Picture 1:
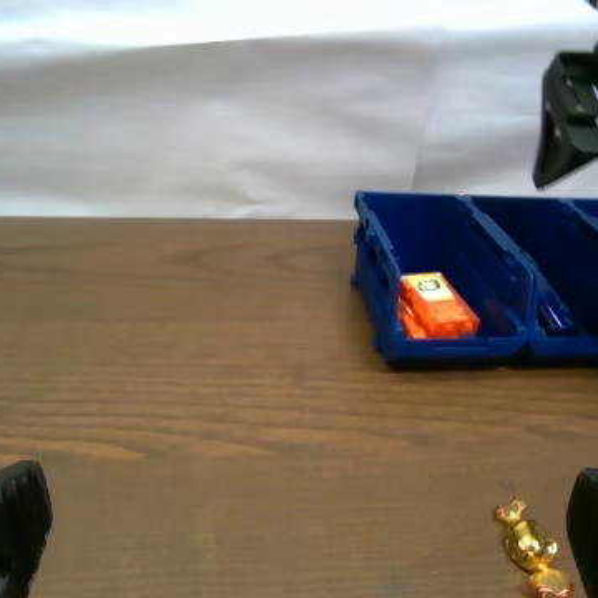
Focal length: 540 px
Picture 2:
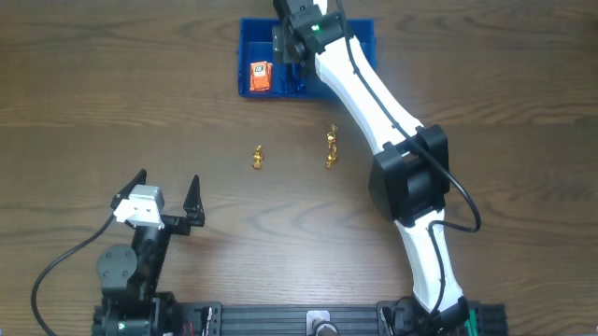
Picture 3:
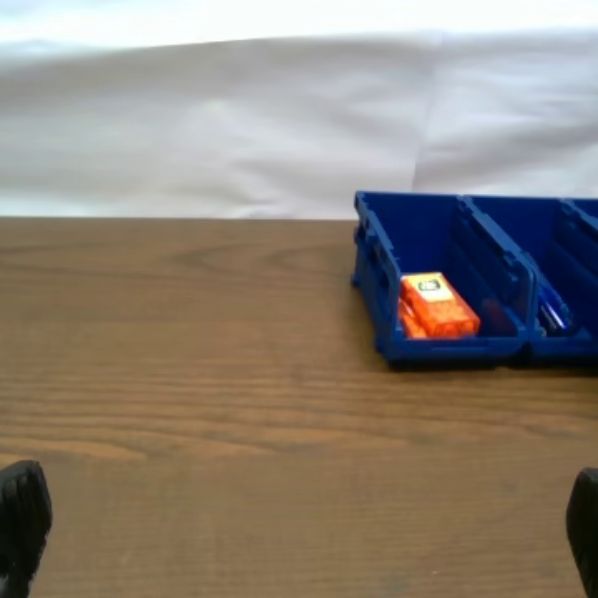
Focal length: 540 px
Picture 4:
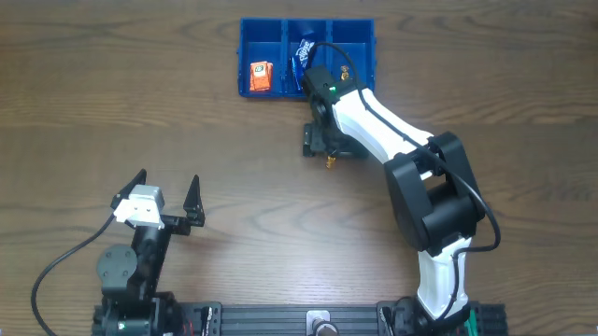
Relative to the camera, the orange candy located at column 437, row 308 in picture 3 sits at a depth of 39 cm.
